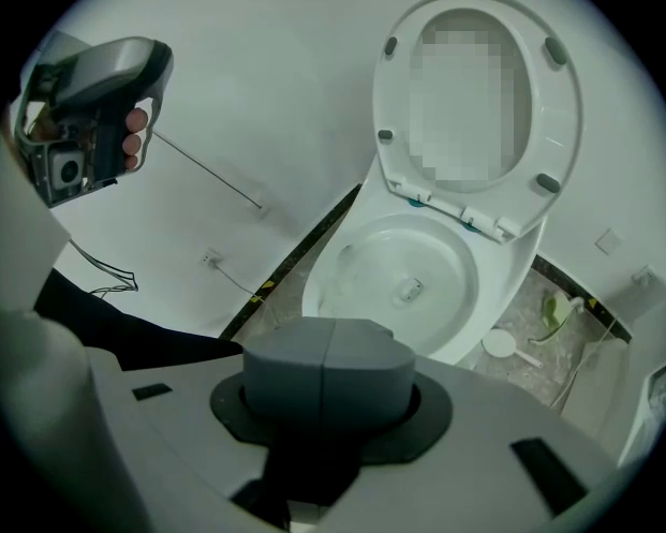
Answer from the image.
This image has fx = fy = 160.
> Point (x=454, y=295) and the bowl located at (x=405, y=278): which is further from the camera?
The bowl located at (x=405, y=278)
> What's the depth to point (x=400, y=275)?
Roughly 49.7 centimetres
> Point (x=299, y=269) and point (x=198, y=282): which of them is farther from the lens?
Point (x=299, y=269)
> Length of the straight line joining the bowl located at (x=405, y=278) and point (x=397, y=187)?
Roughly 29.2 centimetres
> Point (x=400, y=275) is how far from point (x=478, y=211)?
Roughly 29.7 centimetres
